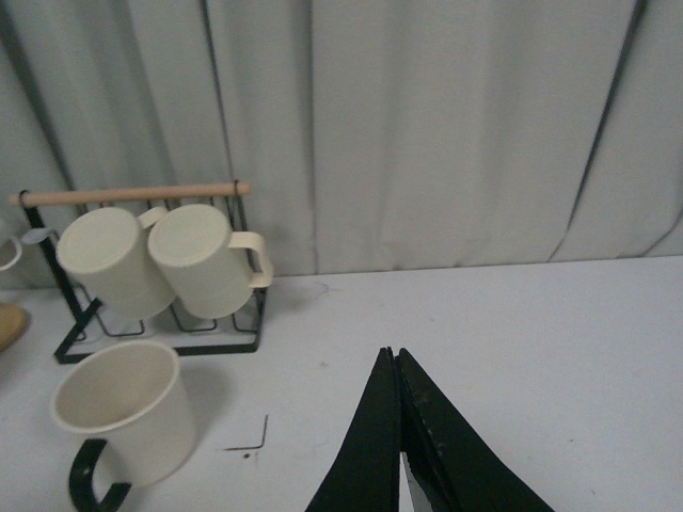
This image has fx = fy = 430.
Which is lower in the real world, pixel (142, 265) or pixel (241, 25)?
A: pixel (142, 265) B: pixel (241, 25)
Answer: A
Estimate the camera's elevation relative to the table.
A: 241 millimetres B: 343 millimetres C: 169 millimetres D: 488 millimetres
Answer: B
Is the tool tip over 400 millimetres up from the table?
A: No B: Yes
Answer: A
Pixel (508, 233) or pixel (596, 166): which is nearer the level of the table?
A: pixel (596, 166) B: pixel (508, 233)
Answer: B
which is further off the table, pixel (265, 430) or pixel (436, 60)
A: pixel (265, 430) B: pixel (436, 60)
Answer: B
